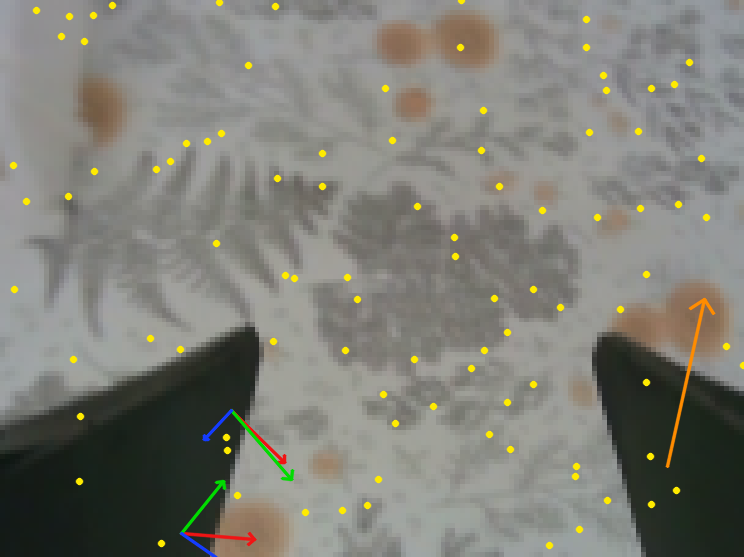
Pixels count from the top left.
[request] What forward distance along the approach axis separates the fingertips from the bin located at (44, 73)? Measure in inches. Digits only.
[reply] 5.2
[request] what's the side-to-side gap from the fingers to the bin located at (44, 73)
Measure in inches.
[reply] 6.5 to the left
